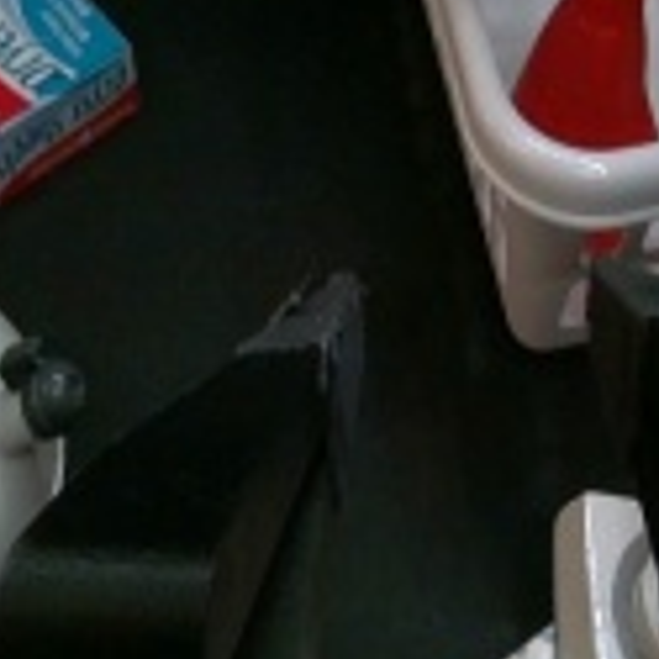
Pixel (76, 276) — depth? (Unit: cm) 35.4 centimetres
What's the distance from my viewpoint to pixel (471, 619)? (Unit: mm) 281 millimetres
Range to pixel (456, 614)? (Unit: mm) 282 millimetres
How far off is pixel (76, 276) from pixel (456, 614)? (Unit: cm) 18.4 centimetres
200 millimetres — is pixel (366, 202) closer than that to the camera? nope
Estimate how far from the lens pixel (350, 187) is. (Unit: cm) 37.6 centimetres
